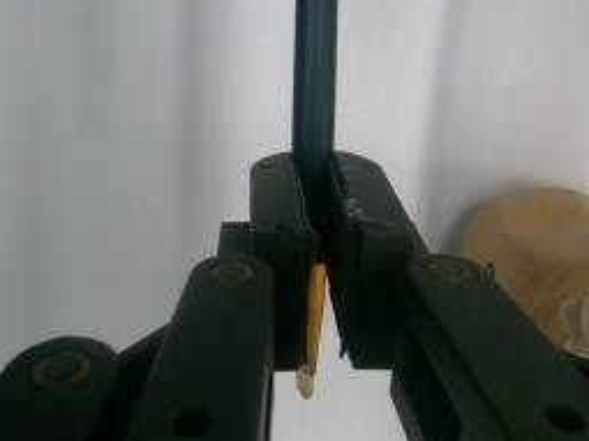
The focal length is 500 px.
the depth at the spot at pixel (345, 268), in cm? roughly 8.2 cm
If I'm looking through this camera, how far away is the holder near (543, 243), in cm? roughly 17.7 cm
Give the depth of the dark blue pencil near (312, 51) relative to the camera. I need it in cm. roughly 8.7 cm
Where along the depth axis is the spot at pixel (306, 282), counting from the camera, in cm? roughly 7.7 cm
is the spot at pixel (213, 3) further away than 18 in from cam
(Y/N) N
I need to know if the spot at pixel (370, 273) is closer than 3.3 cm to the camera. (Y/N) N
